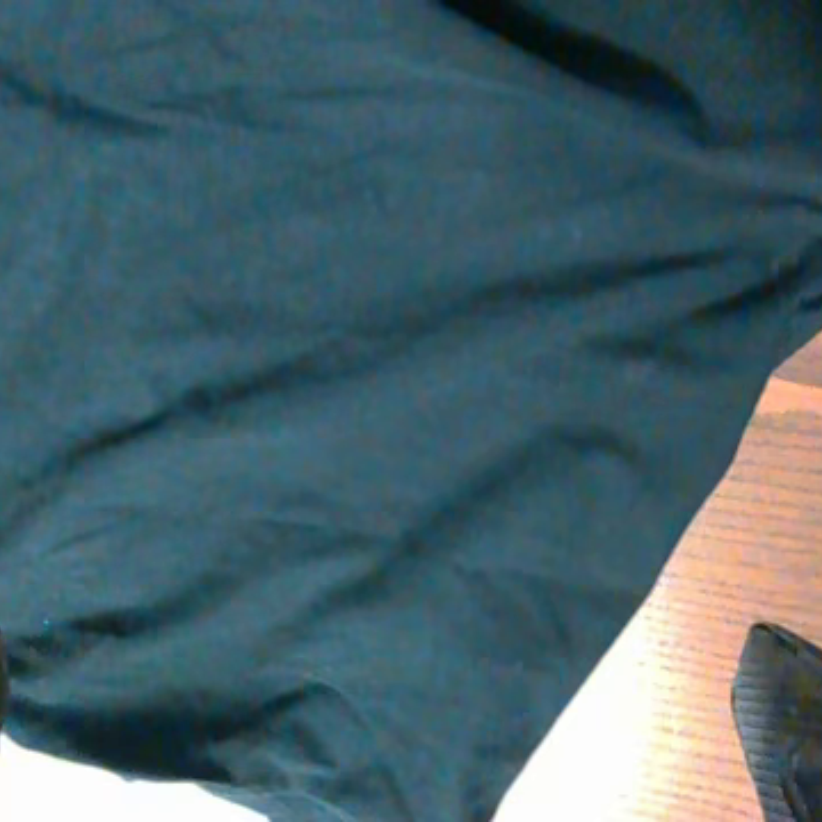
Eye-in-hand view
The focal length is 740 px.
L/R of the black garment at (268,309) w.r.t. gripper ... Left
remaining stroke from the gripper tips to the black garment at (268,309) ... 14.1 centimetres
